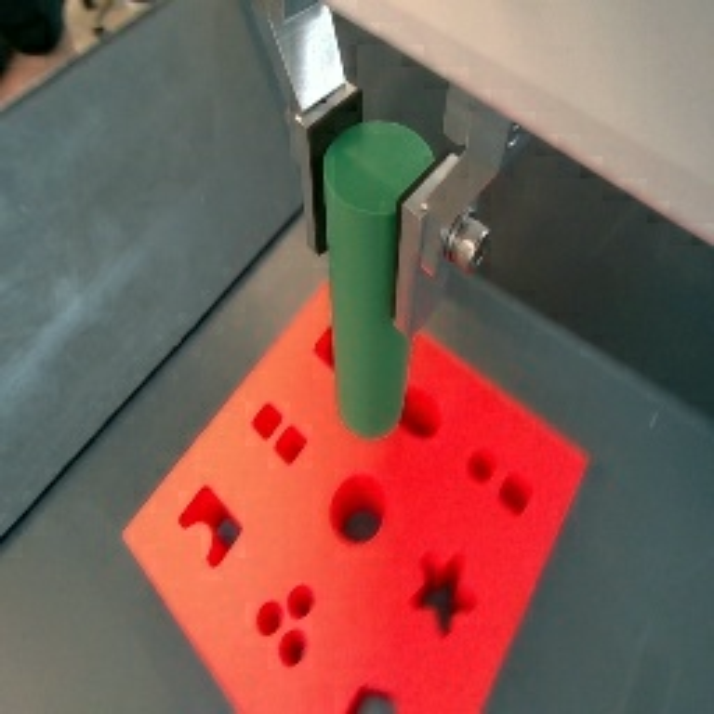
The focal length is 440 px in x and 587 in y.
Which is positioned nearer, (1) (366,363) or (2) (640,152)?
(2) (640,152)

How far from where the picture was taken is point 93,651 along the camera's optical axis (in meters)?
0.31

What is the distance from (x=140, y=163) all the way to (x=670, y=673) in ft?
1.70

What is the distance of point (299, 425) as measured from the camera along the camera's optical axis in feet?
1.05

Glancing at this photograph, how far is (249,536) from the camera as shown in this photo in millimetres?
286

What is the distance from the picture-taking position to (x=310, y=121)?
0.12 metres

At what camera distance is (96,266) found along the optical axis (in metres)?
0.39

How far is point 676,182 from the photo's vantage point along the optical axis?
61 millimetres

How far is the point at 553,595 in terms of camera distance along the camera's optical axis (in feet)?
0.99

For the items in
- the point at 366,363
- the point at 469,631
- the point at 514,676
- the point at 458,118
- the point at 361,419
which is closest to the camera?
the point at 458,118

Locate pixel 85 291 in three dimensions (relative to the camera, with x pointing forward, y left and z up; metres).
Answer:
(0.387, 0.237, 0.044)

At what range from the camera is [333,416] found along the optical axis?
320 millimetres

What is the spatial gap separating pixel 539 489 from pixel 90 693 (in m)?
0.32

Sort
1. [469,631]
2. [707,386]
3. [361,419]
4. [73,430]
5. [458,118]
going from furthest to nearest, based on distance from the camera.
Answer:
[73,430]
[707,386]
[469,631]
[361,419]
[458,118]

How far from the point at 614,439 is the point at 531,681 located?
0.522 ft

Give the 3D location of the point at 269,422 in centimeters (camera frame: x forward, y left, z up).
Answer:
(33.7, 6.2, -3.8)

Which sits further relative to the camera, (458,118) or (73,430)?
(73,430)

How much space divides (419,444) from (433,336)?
12.2cm

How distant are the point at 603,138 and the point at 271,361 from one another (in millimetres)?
301

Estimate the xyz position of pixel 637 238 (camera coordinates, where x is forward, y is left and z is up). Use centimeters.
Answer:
(32.4, -21.6, 6.7)

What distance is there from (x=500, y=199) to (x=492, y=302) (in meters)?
0.07

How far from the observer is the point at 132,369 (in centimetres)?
40.0

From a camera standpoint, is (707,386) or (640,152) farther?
(707,386)
